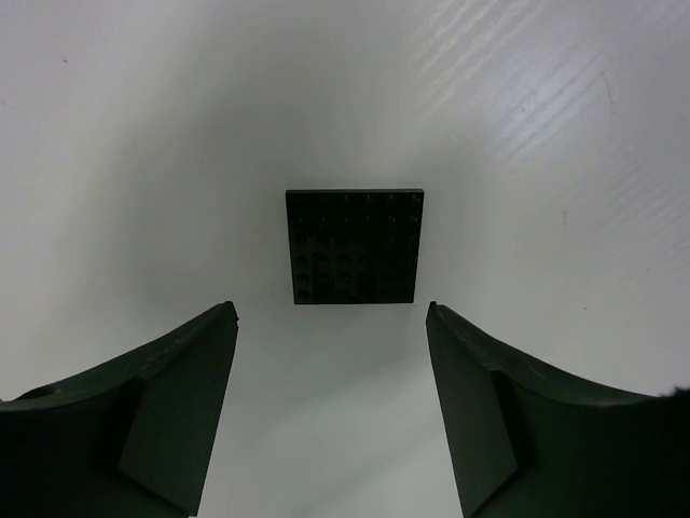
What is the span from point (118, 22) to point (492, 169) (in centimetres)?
12.2

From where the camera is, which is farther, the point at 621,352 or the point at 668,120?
the point at 621,352

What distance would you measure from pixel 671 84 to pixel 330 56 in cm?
10.6

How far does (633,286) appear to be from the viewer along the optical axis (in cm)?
17.0

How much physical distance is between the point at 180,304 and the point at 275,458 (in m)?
0.106

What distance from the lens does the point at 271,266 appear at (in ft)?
0.527

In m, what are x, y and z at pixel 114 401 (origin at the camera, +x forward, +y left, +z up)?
(0.072, 0.040, -0.024)

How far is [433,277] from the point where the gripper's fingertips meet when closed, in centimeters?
4.4

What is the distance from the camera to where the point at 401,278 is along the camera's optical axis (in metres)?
0.162

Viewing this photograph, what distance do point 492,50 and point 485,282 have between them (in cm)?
8.4

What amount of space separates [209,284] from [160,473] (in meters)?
0.084

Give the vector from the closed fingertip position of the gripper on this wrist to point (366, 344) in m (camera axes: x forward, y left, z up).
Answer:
(0.033, -0.014, -0.018)

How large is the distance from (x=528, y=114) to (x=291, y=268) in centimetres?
9.6

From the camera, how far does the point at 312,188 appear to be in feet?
0.475

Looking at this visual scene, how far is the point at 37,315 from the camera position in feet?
0.559

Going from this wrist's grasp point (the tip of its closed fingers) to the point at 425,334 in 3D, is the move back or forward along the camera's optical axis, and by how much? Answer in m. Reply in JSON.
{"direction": "forward", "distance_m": 0.031}

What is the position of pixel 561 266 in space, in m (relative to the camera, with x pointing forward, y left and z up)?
(0.164, -0.083, -0.003)

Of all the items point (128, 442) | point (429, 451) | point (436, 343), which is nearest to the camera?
point (128, 442)

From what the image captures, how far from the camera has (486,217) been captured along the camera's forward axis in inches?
5.98

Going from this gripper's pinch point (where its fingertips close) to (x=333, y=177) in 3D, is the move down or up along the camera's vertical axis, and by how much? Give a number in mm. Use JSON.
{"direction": "up", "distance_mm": 46}

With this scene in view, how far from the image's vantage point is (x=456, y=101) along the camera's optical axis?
0.131m

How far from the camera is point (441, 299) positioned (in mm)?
171

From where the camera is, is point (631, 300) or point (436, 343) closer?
point (436, 343)

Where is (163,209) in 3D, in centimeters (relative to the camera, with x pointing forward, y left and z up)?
(14.7, 6.5, 1.7)

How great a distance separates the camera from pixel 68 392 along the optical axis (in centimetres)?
7.2

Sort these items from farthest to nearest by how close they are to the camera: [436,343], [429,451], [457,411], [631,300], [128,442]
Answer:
[429,451], [631,300], [436,343], [457,411], [128,442]

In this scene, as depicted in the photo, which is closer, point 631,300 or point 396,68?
point 396,68
